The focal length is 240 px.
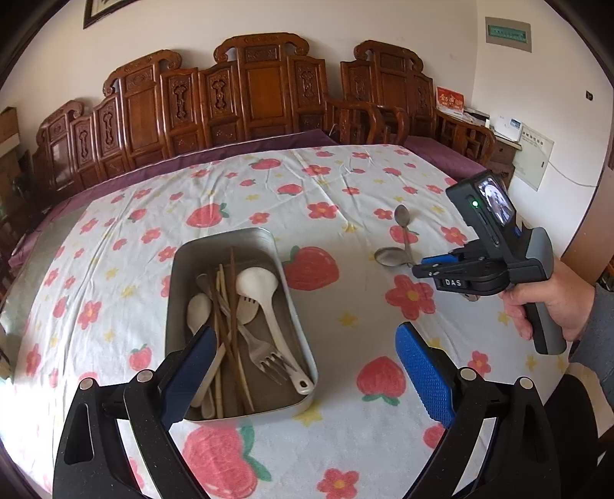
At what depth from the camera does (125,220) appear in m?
0.41

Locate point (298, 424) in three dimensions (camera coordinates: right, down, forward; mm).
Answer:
(-7, 144, 173)

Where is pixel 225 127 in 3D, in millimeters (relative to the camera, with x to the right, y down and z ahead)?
(-432, -715, 1063)

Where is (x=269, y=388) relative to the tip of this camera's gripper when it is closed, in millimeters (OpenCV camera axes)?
(-34, 84, 66)

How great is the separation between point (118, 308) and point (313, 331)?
0.28 m

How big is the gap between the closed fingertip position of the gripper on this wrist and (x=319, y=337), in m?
0.12

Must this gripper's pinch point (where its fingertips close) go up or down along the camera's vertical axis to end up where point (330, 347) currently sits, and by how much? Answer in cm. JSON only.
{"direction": "down", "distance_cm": 5.3}

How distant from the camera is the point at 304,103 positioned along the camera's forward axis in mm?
1093

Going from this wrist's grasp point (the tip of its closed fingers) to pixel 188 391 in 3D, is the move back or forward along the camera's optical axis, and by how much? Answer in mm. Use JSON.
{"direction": "back", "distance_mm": 55}

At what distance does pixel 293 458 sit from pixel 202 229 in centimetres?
35.3

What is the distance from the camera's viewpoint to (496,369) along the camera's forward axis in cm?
18.9

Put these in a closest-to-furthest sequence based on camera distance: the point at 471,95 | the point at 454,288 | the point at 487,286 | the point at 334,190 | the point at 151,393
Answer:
the point at 151,393
the point at 487,286
the point at 454,288
the point at 334,190
the point at 471,95

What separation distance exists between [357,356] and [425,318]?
0.10 metres

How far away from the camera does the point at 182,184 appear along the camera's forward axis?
1.682ft

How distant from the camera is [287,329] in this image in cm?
24.1

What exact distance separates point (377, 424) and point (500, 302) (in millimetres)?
252

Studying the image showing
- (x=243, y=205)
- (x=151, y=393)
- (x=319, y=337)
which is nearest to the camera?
(x=151, y=393)

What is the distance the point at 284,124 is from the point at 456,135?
1062 millimetres

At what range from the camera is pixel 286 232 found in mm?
361

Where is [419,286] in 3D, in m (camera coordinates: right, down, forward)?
(0.148, 0.033, 0.284)

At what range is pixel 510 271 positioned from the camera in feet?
0.48

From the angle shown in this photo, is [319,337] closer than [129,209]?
Yes

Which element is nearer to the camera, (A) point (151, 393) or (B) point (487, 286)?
(A) point (151, 393)

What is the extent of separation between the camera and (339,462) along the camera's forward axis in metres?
0.14

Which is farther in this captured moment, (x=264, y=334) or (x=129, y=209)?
(x=129, y=209)

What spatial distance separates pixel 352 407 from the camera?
18.3cm

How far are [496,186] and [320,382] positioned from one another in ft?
0.86
